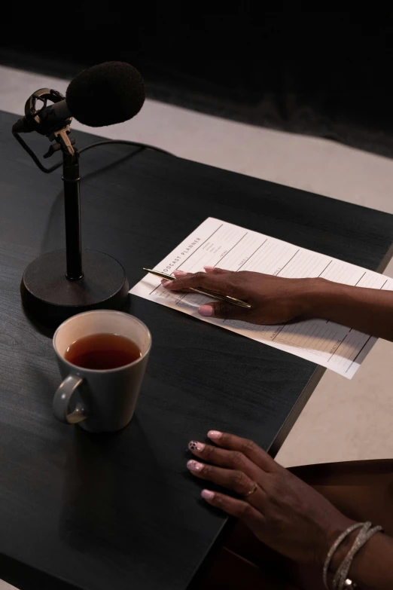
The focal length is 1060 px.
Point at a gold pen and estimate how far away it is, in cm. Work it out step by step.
Pixel: (203, 290)
Opposite edges: (143, 269), (250, 307)
Size in the image = sqrt((250 - 143)**2 + (307 - 269)**2) = 114 px
Physical size ~ 13.7 cm
Distance = focal length * physical size / size in the image = 1060 * 13.7 / 114 = 127.4 cm
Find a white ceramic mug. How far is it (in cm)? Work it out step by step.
Pixel: (99, 385)
Opposite edges: (91, 430), (109, 311)
Size in the image = sqrt((109 - 91)**2 + (430 - 311)**2) = 120 px
Physical size ~ 12.1 cm
Distance = focal length * physical size / size in the image = 1060 * 12.1 / 120 = 106.9 cm
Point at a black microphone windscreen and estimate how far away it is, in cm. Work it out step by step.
Pixel: (105, 94)
Opposite edges: (67, 105), (144, 84)
Size in the image = sqrt((144 - 67)**2 + (105 - 84)**2) = 80 px
Physical size ~ 8.1 cm
Distance = focal length * physical size / size in the image = 1060 * 8.1 / 80 = 107.3 cm
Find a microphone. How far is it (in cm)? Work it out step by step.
Pixel: (64, 267)
Opposite edges: (57, 324), (89, 68)
Size in the image = sqrt((89 - 57)**2 + (324 - 68)**2) = 258 px
Physical size ~ 29.1 cm
Distance = focal length * physical size / size in the image = 1060 * 29.1 / 258 = 119.6 cm
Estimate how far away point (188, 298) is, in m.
1.297
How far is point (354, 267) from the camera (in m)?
1.382
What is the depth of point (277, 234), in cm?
142.7
